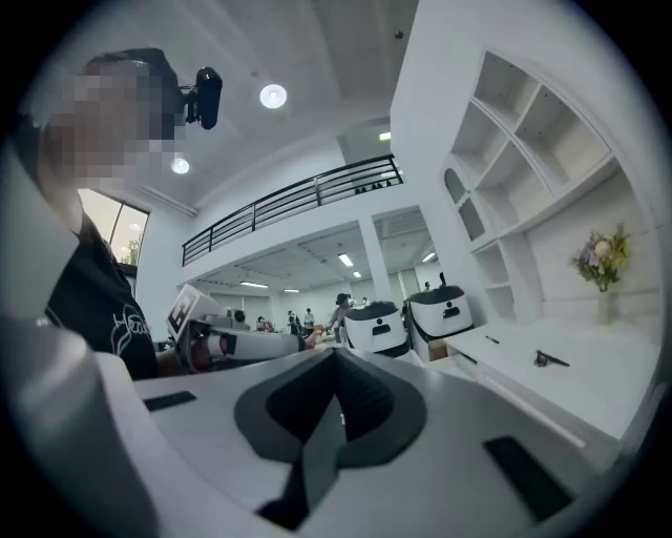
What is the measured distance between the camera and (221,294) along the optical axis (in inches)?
187.24

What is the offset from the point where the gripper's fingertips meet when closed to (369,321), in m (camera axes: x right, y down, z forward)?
(0.275, 0.391, 1.210)

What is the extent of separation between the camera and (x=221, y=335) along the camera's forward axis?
13.5 centimetres

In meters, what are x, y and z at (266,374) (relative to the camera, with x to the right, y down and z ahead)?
(-0.037, 0.054, 0.069)

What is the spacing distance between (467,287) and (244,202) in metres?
4.468

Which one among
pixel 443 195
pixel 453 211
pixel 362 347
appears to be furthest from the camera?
pixel 443 195

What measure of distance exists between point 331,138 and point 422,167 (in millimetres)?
2652

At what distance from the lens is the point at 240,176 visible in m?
3.490

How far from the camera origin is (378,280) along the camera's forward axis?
7.016 ft

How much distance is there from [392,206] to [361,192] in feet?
2.182

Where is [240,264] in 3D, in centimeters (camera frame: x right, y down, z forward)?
(-244.9, -14.2, 360.4)

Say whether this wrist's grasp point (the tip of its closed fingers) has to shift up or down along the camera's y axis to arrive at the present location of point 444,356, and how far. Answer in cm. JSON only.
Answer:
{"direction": "down", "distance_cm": 56.4}

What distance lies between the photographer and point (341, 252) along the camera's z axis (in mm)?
4083

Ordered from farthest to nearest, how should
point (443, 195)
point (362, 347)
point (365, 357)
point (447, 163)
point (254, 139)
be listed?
point (254, 139), point (443, 195), point (362, 347), point (447, 163), point (365, 357)

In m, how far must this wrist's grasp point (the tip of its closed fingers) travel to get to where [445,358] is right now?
1.100

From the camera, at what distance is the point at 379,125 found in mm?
2872

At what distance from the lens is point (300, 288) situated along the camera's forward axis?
544.2cm

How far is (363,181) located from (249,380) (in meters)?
3.221

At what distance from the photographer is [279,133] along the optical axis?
9.281 feet

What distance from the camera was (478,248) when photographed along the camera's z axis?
0.817 metres

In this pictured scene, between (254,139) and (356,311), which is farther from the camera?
(254,139)

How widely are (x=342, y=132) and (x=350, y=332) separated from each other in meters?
4.166

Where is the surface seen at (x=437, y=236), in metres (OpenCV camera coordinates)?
(1.336, -0.445, 1.898)

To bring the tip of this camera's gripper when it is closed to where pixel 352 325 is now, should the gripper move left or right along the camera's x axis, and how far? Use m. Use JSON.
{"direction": "right", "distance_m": 0.134}

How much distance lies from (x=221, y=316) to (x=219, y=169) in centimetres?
500.4

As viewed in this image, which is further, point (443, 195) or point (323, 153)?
point (323, 153)

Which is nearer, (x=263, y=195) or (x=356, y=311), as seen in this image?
(x=356, y=311)
